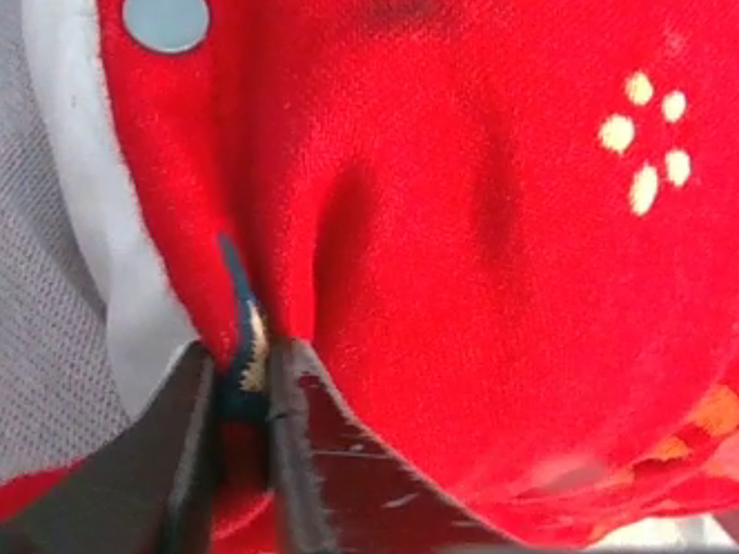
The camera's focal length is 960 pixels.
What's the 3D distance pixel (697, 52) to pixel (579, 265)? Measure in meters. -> About 0.051 metres.
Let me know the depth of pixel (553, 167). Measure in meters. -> 0.173 metres from the camera.
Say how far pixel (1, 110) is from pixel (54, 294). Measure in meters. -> Close to 0.035 metres.
